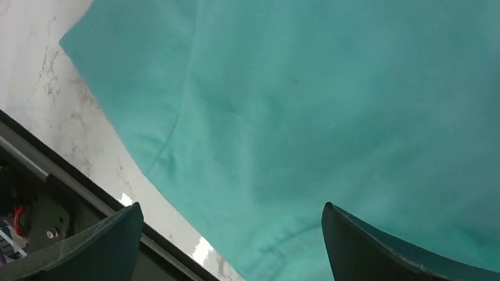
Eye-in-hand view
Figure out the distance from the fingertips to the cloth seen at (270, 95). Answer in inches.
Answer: 3.9 in
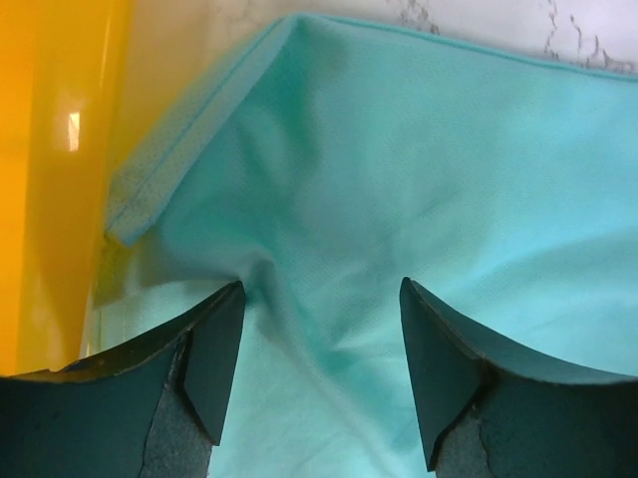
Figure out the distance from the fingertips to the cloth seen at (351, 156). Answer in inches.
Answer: 2.0 in
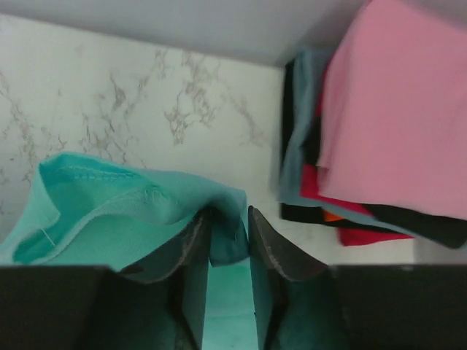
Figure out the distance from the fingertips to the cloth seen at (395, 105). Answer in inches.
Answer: 9.5 in
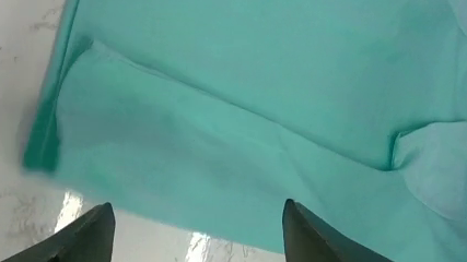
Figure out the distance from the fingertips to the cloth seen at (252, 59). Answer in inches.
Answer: 9.5 in
